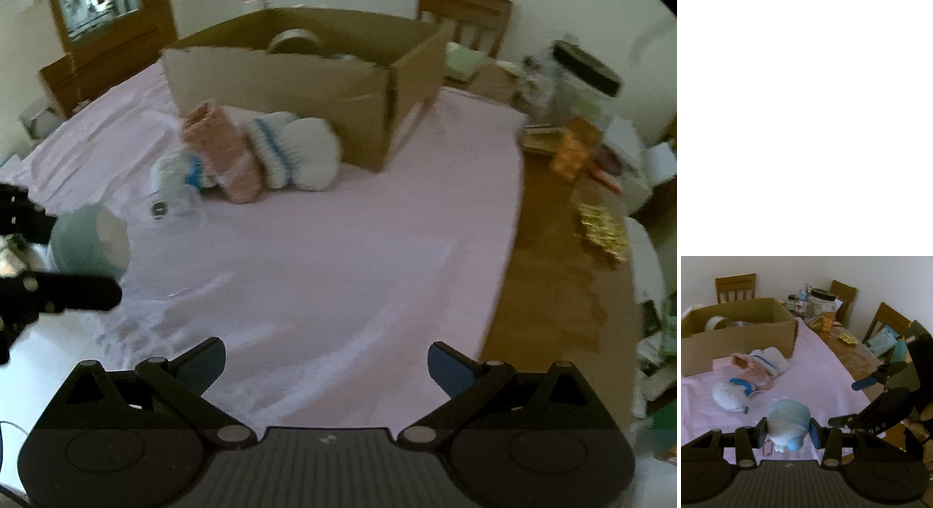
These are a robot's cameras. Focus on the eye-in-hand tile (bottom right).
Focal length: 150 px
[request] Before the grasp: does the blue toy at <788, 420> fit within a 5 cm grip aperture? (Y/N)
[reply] Y.
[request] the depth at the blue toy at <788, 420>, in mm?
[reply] 124
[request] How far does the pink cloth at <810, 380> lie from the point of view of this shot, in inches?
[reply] 12.5
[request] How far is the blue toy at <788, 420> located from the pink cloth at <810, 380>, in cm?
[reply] 20.4
